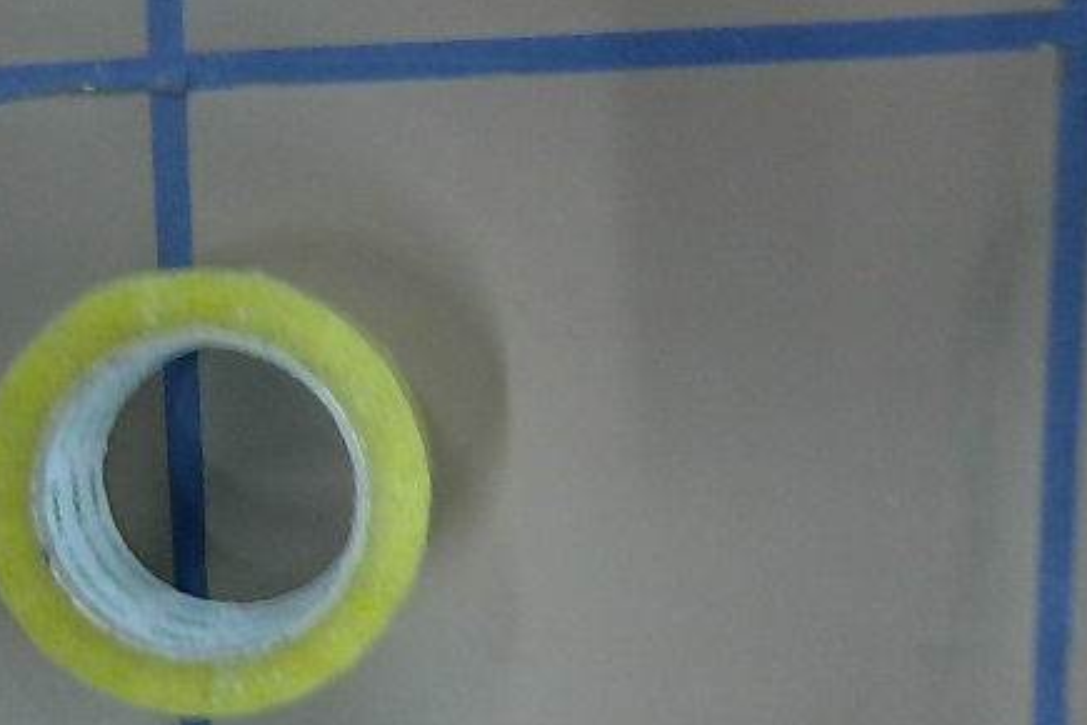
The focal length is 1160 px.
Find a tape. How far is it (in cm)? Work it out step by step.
Pixel: (166, 648)
Edges: (201, 271), (201, 713)
Size in pixels = 713 - 271 = 442 px
Real size ≈ 10.8 cm
Distance from the camera = focal length * real size / size in pixels = 1160 * 10.8 / 442 = 28.3 cm
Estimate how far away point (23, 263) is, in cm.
32.3
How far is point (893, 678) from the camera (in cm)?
32.8
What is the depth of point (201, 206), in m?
0.319
